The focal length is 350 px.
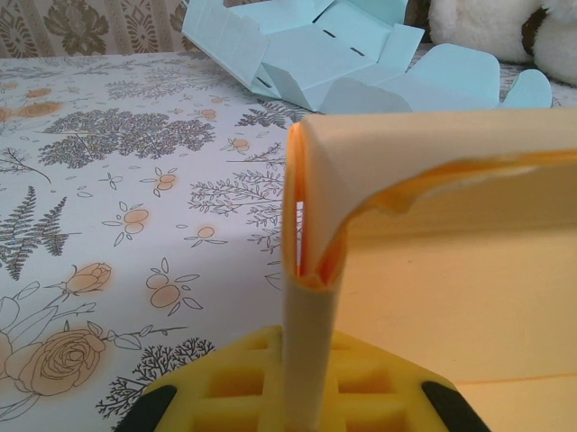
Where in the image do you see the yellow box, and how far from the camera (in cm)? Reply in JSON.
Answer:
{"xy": [451, 297], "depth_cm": 9.7}

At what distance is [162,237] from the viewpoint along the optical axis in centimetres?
18.4

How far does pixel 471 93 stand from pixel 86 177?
0.336 m

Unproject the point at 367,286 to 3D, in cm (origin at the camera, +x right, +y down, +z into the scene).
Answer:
(2.0, 1.9, 9.3)

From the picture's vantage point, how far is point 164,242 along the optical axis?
0.594ft

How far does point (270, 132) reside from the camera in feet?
0.887

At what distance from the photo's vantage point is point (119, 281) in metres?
0.161

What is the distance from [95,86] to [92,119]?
7.2cm

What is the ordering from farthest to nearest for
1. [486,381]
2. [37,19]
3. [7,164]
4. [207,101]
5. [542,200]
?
[37,19], [207,101], [7,164], [486,381], [542,200]

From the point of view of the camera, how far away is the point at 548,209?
8.1cm

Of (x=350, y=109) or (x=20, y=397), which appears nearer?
(x=20, y=397)

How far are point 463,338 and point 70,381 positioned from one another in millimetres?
137

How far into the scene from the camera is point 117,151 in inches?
9.69

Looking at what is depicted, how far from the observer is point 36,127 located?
0.885ft

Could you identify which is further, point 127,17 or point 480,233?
point 127,17

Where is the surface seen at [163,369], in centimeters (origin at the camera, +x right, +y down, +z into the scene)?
(-4.8, 5.8, 13.1)

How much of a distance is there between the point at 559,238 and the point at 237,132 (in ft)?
0.730

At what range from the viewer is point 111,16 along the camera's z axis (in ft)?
1.356
